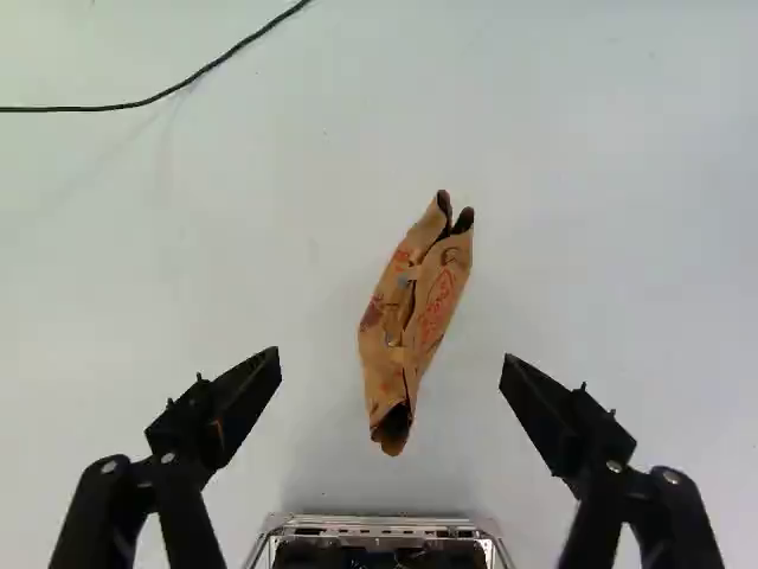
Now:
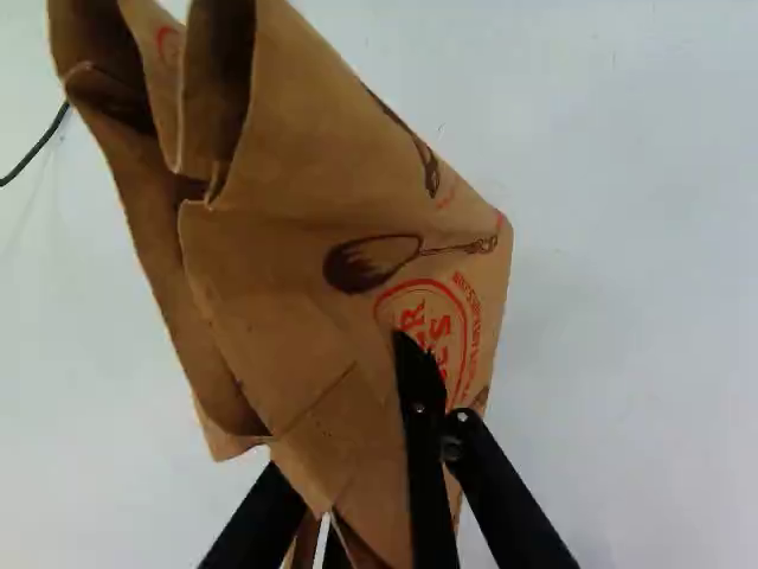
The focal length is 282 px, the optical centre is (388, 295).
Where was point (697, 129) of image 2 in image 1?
[596, 233]
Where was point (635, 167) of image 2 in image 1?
[555, 244]
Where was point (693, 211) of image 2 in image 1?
[582, 280]
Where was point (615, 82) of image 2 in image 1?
[556, 191]
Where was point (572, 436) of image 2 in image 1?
[476, 401]
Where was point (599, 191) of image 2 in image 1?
[531, 251]
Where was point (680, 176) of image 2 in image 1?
[579, 257]
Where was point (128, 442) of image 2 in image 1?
[155, 326]
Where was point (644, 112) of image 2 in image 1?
[568, 213]
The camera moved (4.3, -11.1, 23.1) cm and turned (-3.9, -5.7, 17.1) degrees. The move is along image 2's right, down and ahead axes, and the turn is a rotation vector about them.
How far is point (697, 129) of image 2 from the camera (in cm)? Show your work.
In image 1: (596, 233)
Lens distortion: too large to triangulate
Estimated depth ≈ 42.8 cm
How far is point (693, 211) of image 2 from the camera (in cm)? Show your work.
In image 1: (582, 280)
Lens distortion: too large to triangulate
Estimated depth ≈ 44.0 cm
